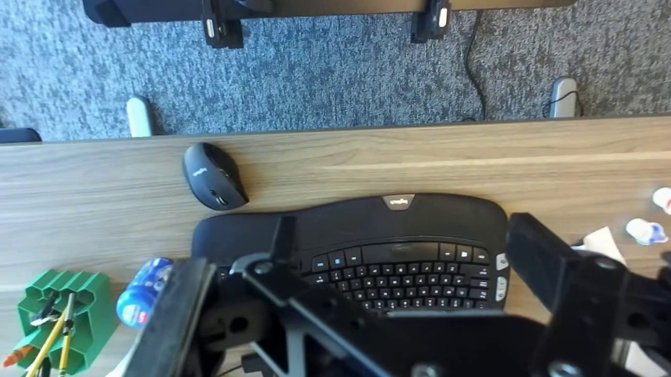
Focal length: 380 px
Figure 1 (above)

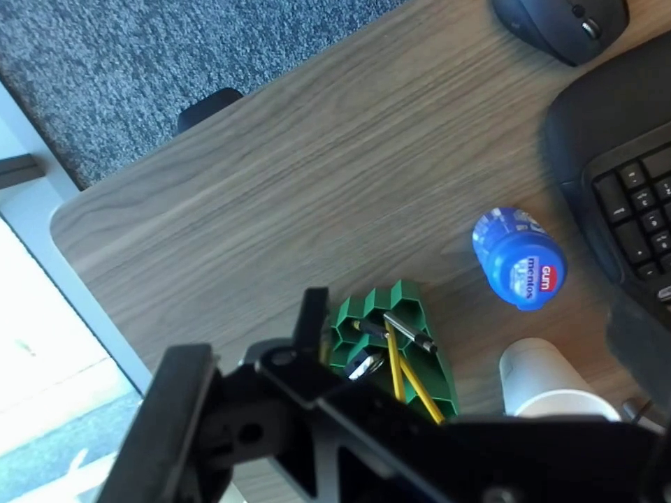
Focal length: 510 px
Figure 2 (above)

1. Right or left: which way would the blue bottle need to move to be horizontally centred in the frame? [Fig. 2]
left
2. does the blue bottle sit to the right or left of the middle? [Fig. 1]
left
